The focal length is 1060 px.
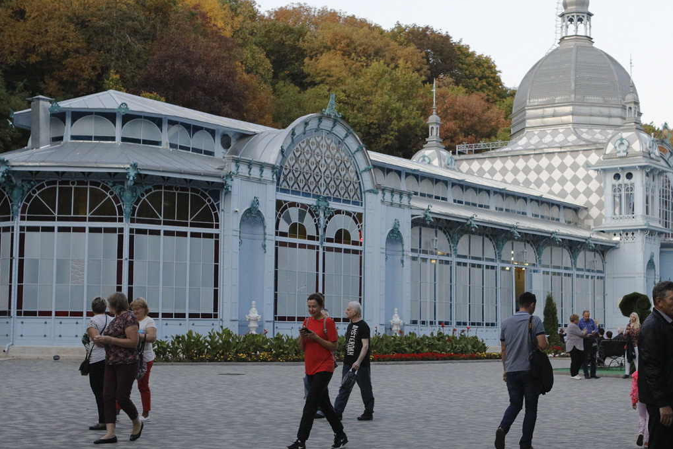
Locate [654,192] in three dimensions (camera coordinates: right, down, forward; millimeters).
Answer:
(17276, -1766, 56224)

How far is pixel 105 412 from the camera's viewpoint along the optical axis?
42.4 ft

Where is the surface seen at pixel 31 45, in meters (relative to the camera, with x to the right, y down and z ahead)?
(-13.95, -8.20, 49.91)

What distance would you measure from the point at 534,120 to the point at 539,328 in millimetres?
51327

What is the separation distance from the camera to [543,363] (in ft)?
40.2

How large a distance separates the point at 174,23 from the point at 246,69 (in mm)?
8558

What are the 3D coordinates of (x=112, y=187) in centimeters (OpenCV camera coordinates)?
(-668, -111, 3237)

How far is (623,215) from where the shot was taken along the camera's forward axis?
182ft

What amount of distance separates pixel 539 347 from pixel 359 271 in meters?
26.2

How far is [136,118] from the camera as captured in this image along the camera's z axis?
3451 centimetres

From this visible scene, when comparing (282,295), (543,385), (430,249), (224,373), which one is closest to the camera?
(543,385)

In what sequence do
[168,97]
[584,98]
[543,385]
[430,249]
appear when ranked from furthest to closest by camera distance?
1. [584,98]
2. [168,97]
3. [430,249]
4. [543,385]

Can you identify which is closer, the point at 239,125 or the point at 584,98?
the point at 239,125

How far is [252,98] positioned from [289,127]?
22.5 m

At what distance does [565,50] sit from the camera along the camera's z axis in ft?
208

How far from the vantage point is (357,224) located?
3841 centimetres

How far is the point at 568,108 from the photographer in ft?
200

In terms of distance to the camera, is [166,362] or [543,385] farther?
[166,362]

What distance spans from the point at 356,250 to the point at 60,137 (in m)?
10.9

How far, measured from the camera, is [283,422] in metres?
15.2

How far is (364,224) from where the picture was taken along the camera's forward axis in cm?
3855

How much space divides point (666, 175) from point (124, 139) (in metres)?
34.4

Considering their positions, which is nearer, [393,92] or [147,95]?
[147,95]
